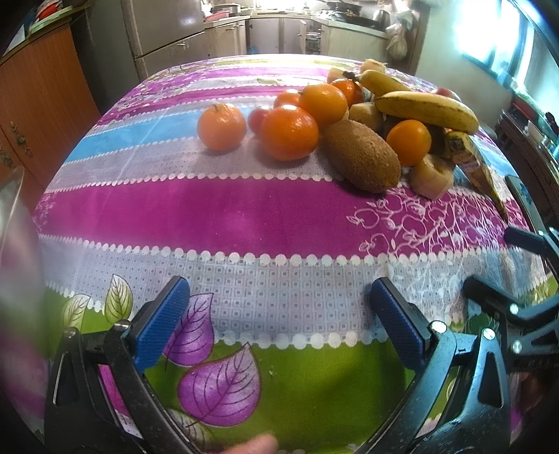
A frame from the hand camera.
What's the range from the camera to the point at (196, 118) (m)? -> 0.213 m
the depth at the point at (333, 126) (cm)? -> 15.0 cm
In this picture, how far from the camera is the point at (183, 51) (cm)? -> 67.3 cm
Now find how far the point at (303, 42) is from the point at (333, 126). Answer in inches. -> 80.9 in
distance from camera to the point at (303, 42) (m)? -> 1.449 m
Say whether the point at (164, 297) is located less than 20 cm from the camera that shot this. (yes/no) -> Yes
